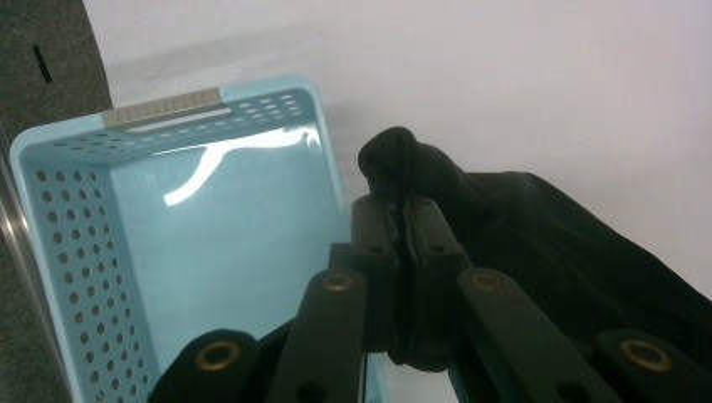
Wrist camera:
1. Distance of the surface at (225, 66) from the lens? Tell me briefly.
12.6 inches.
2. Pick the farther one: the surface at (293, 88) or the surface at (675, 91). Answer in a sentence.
That's the surface at (675, 91).
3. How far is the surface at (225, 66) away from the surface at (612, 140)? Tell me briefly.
roughly 14.3 inches
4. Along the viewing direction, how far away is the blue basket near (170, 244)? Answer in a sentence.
The camera is 12.7 inches from the blue basket near (170, 244).
